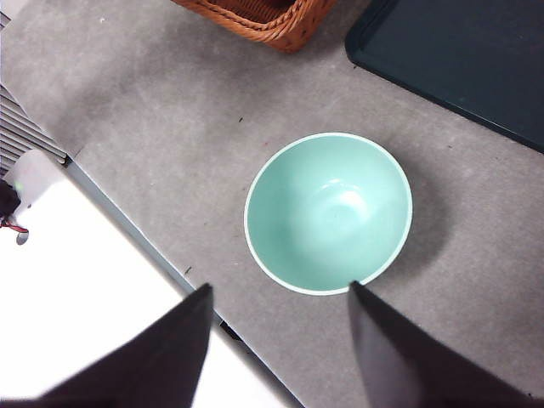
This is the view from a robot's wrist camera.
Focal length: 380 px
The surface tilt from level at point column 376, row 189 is 57 degrees.
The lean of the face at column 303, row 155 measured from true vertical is 29 degrees.
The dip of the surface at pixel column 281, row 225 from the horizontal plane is 62 degrees.
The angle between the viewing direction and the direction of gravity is 28 degrees.
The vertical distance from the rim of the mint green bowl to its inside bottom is 5.5 centimeters.
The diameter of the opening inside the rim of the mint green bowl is 11.4 centimeters.
